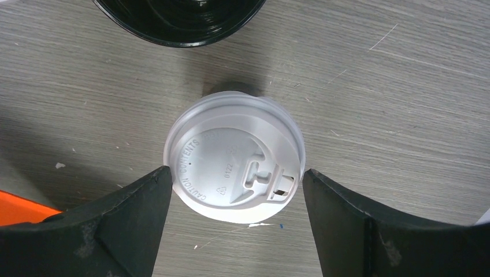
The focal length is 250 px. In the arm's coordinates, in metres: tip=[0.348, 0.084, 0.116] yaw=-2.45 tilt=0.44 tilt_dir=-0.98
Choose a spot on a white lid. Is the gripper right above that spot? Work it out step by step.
White lid: pixel (233, 152)
Where the gripper would land: (236, 171)
Offset right in the picture ≈ -0.001 m
Offset up in the picture ≈ 0.014 m
Picture right, in the arm's axes = (cos(yaw), sin(yaw)) = (cos(-2.45), sin(-2.45)) = (-0.770, -0.638)
Picture up, in the arm's axes = (-sin(yaw), cos(yaw)) = (0.638, -0.770)
Move = offset right × picture right + offset up × picture up = -0.001 × (-0.770, -0.638) + 0.014 × (0.638, -0.770) = (0.010, -0.010) m
Target = tip + move = (0.348, 0.084) + (0.010, -0.010) = (0.358, 0.074) m
Distance to move = √(0.010² + (-0.010)²) = 0.014 m
Lined up (within 0.02 m)? 0.014 < 0.02, so yes
